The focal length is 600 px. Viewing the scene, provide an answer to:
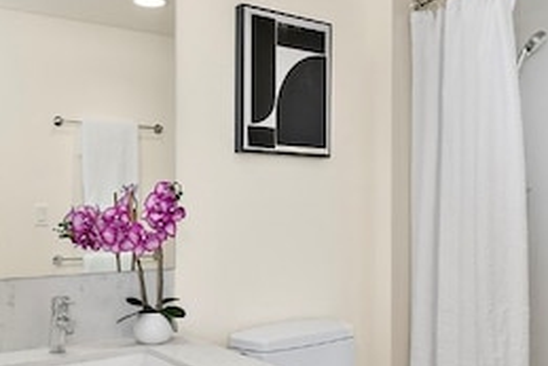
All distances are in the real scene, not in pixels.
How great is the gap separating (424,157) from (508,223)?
17.9 inches

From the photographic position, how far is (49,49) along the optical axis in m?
1.86

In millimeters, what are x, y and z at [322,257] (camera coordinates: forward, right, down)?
(2468, 193, 312)

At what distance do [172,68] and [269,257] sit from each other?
2.60 ft

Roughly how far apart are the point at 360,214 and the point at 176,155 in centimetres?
92

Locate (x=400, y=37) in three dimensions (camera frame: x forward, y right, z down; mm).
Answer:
(2619, 525, -607)

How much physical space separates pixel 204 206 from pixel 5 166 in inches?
27.2

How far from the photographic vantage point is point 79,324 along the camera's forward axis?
1861mm

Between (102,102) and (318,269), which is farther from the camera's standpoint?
(318,269)

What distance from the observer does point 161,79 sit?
2072 mm

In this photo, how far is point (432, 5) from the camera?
2748 mm

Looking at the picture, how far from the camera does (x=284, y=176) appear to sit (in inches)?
93.8

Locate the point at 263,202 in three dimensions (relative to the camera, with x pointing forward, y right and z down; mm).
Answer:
(2311, -48, 80)

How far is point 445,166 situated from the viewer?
7.98 ft

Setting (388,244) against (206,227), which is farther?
(388,244)

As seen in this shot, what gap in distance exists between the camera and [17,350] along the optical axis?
1.73 m

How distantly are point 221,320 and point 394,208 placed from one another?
898mm

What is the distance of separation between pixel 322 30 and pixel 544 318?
66.8 inches

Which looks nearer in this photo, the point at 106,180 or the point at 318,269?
the point at 106,180

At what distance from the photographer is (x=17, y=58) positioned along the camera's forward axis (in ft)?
5.92

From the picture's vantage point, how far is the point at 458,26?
2.43 metres
